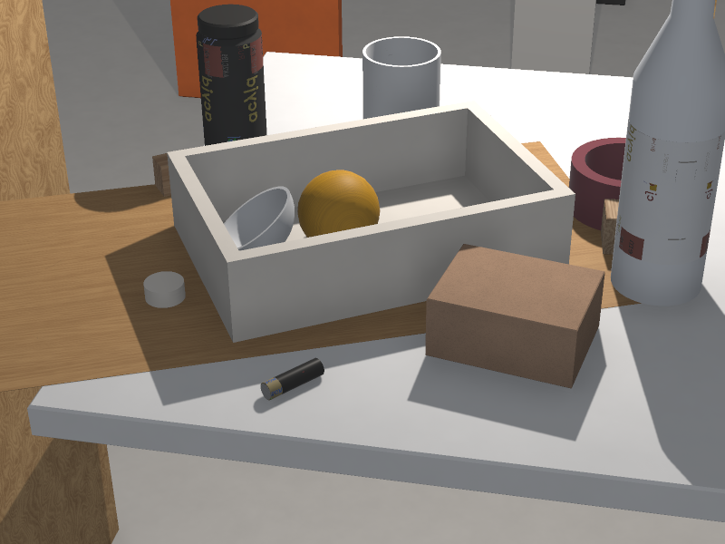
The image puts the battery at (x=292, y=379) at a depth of 96.1 cm.
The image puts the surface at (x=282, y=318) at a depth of 102.7 cm.
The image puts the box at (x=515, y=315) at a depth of 95.7 cm.
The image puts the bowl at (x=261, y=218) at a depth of 114.6 cm.
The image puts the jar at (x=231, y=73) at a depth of 121.7 cm.
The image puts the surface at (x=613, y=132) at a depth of 133.8 cm.
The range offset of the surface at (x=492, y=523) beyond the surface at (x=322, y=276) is 101.4 cm.
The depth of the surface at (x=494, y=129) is 117.5 cm.
